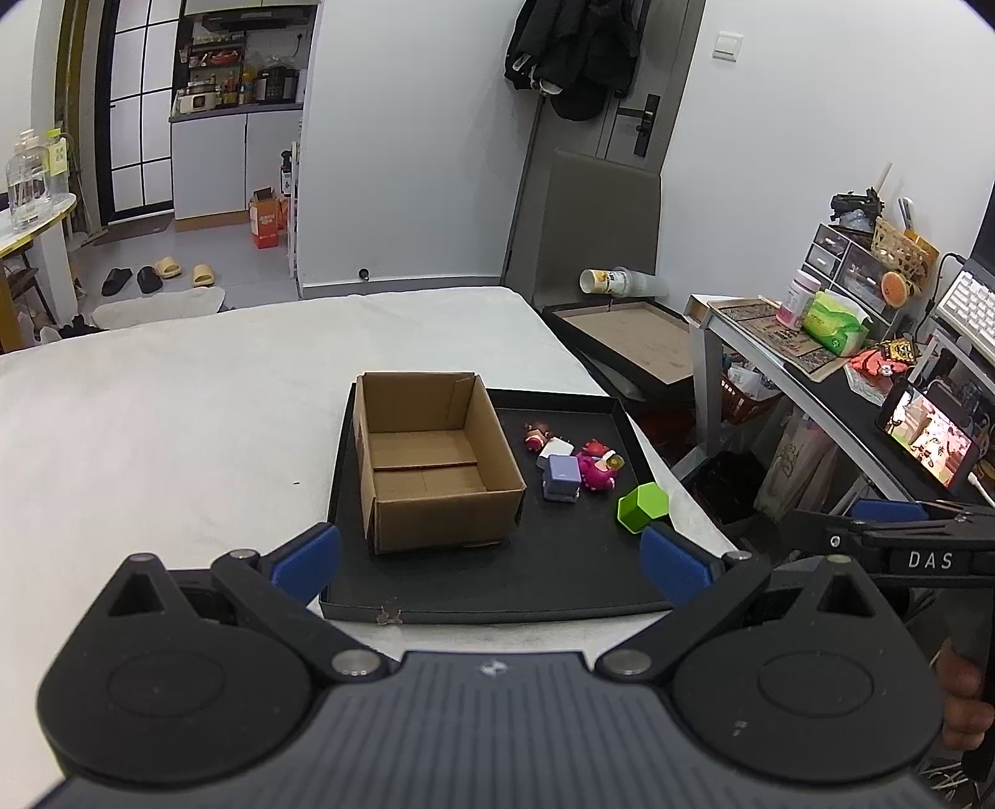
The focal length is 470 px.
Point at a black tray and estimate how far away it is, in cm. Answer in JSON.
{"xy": [497, 579], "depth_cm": 48.6}
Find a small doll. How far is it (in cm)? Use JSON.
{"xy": [536, 435], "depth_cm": 63.9}
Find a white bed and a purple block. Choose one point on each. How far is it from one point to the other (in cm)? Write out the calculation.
White bed: pixel (155, 423), depth ≈ 55.4 cm
Purple block: pixel (562, 476), depth ≈ 56.4 cm
Gap across the image ≈ 58.4 cm
Depth gap = 56.4 - 55.4 = 1.0 cm
Straight-line distance = sqrt(gap across the image^2 + depth gap^2) = sqrt(58.4^2 + 1.0^2) = 58.4 cm
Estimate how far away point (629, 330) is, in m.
1.080
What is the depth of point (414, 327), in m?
0.859
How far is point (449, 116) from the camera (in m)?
1.534
